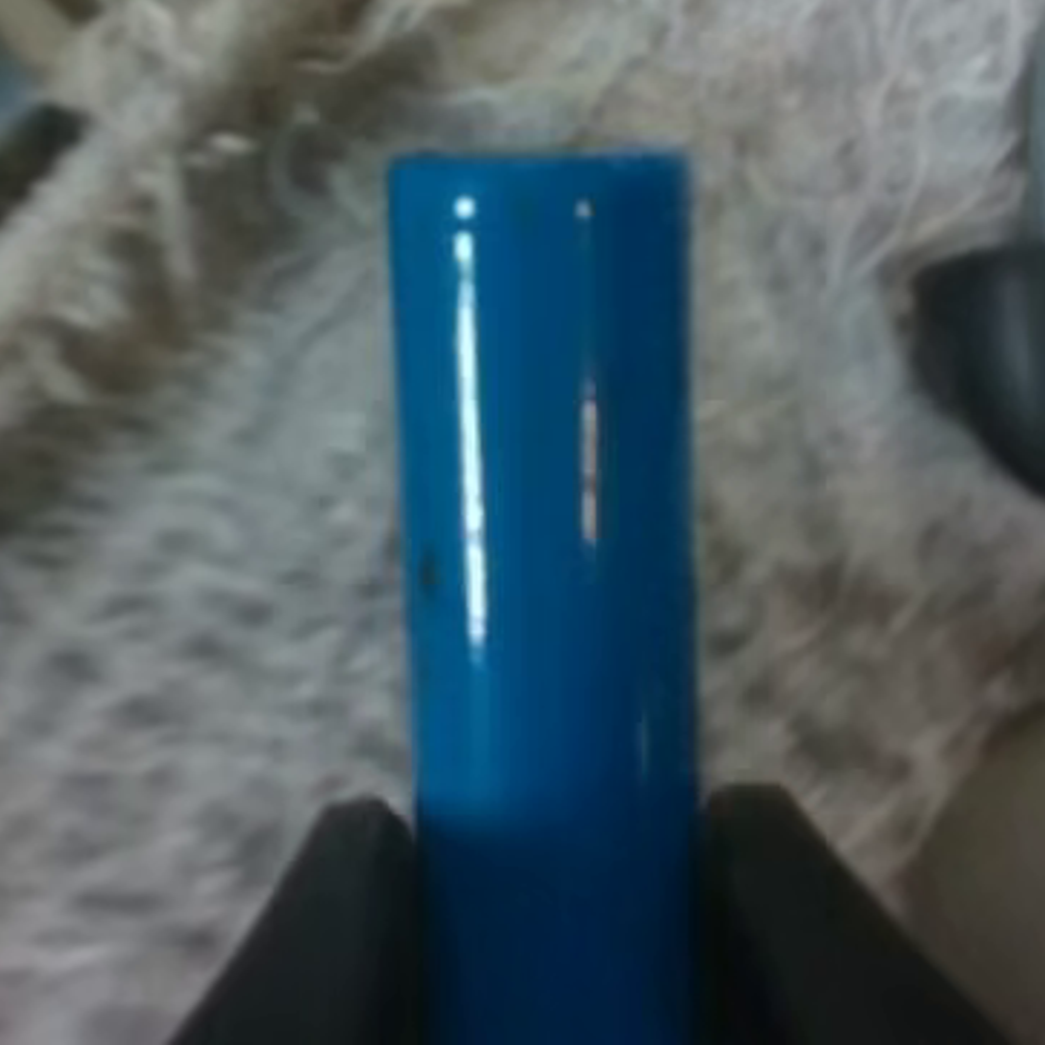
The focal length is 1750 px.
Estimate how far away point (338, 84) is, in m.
0.110
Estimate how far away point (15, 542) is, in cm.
11.6
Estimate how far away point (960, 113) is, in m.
0.113
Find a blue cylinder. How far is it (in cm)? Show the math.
Position in the image: (536, 266)
Endpoints: (408, 603), (693, 598)
Size in the image = √((693 - 408)² + (603 - 598)²) = 285 px
Actual size ≈ 1.4 cm
Depth = focal length · actual size / size in the image = 1750 · 1.4 / 285 = 8.6 cm
